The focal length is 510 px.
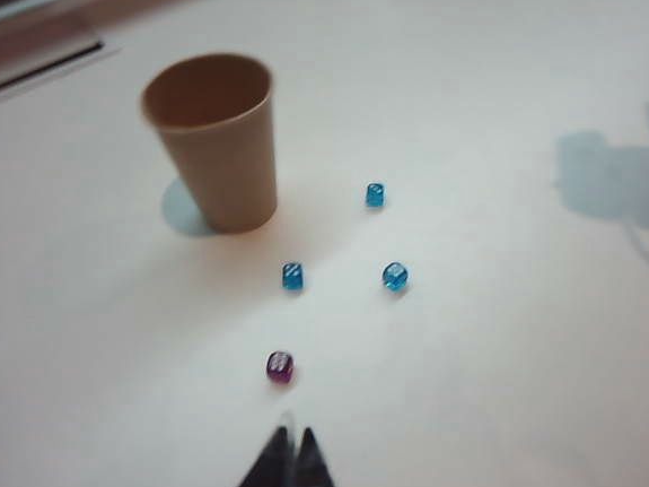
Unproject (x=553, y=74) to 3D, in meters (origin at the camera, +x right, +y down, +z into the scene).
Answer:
(0.198, -0.146, 0.437)

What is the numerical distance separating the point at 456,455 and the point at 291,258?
15.2cm

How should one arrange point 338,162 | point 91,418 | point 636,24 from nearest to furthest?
point 91,418, point 338,162, point 636,24

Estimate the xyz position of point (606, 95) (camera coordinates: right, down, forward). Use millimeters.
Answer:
(231, -121, 413)

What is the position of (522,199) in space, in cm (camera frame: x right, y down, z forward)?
(13.5, -3.0, 34.7)

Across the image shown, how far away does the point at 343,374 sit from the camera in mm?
276

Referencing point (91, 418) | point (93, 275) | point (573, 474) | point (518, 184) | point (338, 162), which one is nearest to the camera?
point (573, 474)

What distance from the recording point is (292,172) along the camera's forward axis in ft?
1.253

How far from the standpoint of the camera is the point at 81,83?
0.478m

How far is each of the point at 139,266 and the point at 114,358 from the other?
65 mm

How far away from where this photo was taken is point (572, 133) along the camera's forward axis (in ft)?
1.267

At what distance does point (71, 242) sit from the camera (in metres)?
0.354

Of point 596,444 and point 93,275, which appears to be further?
point 93,275

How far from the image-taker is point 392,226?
1.117ft

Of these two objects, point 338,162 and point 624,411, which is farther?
point 338,162

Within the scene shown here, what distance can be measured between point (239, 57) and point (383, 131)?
0.136 m

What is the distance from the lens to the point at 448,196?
1.162 feet

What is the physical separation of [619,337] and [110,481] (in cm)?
27.3

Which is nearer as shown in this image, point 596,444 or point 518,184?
point 596,444

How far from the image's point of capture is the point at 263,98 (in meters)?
0.311

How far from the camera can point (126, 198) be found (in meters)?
0.377

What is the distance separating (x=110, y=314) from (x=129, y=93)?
9.25 inches

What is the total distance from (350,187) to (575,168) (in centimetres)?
16.1
